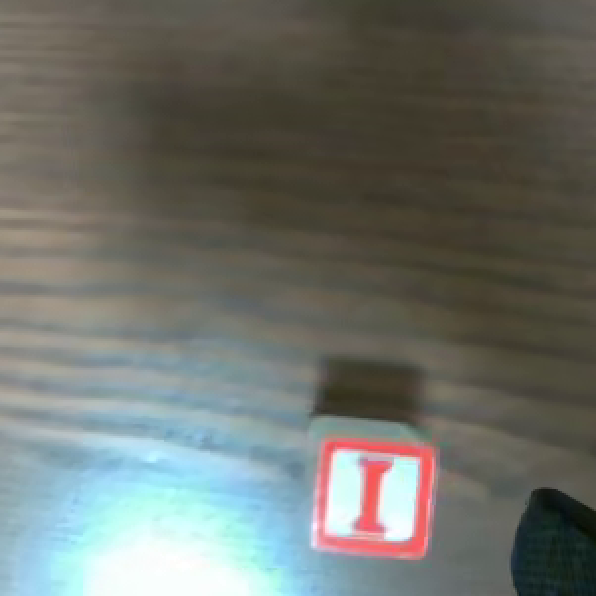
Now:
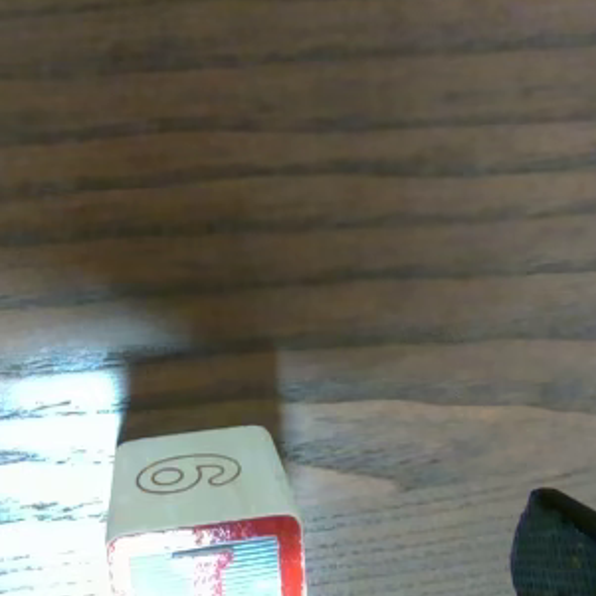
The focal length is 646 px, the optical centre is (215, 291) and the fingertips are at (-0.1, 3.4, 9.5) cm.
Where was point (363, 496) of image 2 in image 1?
[465, 493]
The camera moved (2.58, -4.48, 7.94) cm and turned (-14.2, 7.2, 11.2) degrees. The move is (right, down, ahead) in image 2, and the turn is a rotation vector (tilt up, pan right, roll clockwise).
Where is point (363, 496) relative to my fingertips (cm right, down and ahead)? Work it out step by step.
Same point in image 1: (465, 493)
Lens distortion: small
With the camera's turn undone = (465, 493) rotated by (14.2, -7.2, -11.2) degrees = (385, 283)
Parallax in y = 283 - 496 = -213 px
Pixels from centre = 283 - 291 = -8 px
Depth = (focal length · move down - pixels from centre · move ahead) / parallax = (646 · (-4.48) - (-8) · 7.94) / (-213) = (-2894.08 - (-63.52)) / (-213) = -2830.56 / (-213) = 13.3 cm
Right of the camera = (x - centre x) · depth / focal length = (363 - 215) · 13.3 / 646 = 3.0 cm
Down from the camera = (y - centre y) · depth / focal length = (496 - 291) · 13.3 / 646 = 4.2 cm
Offset = (right, down, depth) - fingertips = (3.0, 4.2, 13.3) - (-0.1, 3.4, 9.5) = (3.1, 0.8, 3.8) cm
Between the fingers? no
